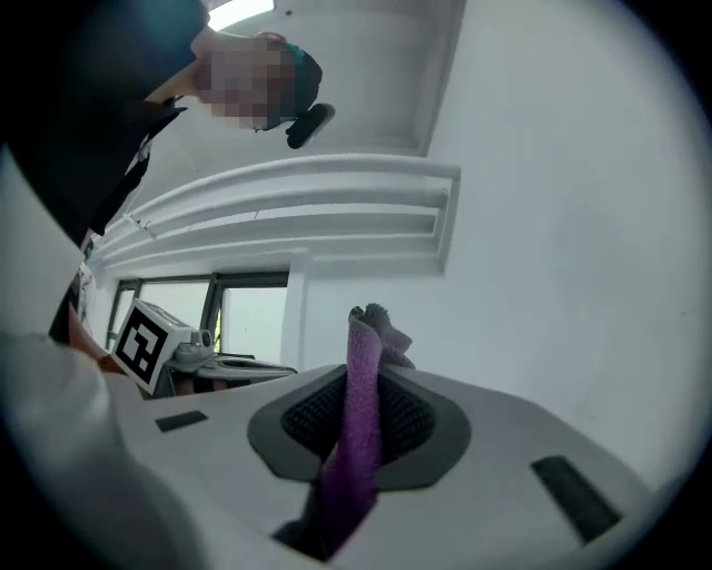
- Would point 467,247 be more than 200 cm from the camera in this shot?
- No.
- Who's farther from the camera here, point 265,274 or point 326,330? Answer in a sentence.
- Between point 326,330 and point 265,274, the one that lies farther from the camera is point 265,274.
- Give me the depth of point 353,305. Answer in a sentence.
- The z-distance from the camera to point 353,305 is 96.3 cm.
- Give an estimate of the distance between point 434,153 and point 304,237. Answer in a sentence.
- The estimated distance from point 304,237 to point 434,153 is 107.0 cm.
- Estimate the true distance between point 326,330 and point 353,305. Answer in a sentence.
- The Euclidean distance from point 326,330 to point 353,305 measures 20.7 cm.
